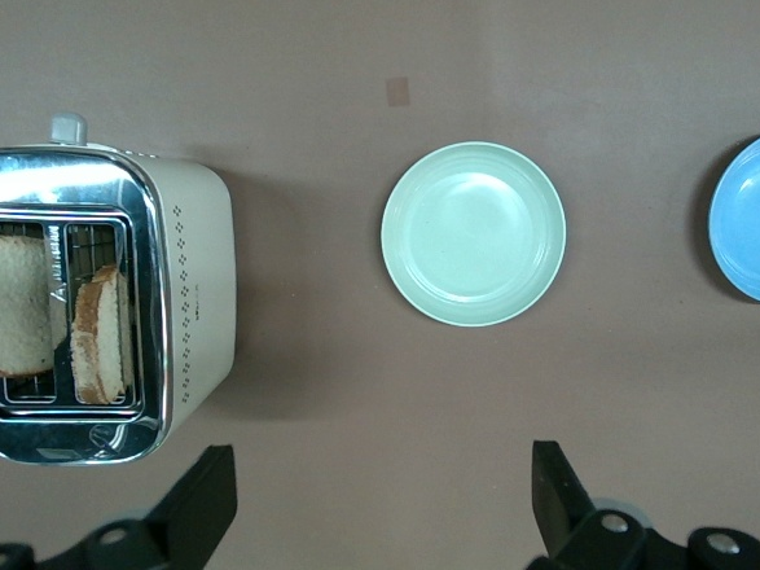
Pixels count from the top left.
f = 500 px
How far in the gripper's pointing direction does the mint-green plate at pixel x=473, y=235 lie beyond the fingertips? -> 395 millimetres
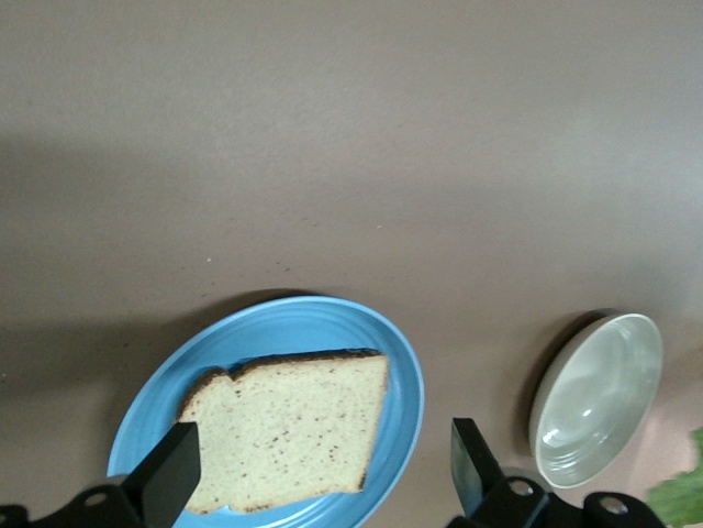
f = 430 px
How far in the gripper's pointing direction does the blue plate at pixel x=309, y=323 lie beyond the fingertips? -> 105 millimetres
